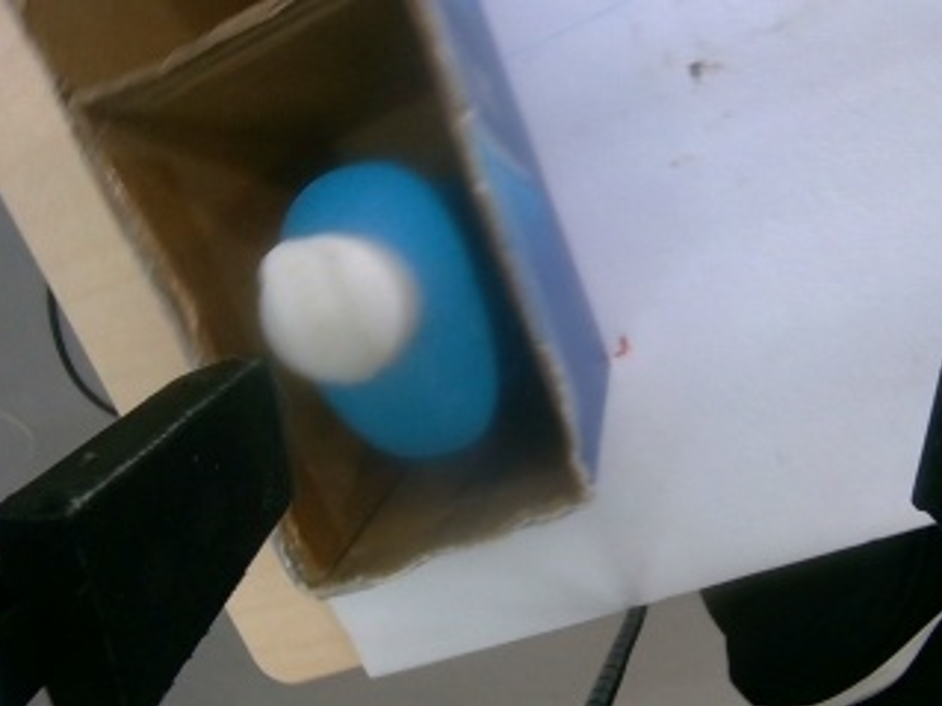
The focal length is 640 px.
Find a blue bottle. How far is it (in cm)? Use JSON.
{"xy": [400, 335], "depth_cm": 14.4}
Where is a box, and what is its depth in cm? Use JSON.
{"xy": [533, 296], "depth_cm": 16.7}
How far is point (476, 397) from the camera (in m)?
0.18
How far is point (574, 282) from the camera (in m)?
0.31
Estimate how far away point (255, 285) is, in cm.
21.5
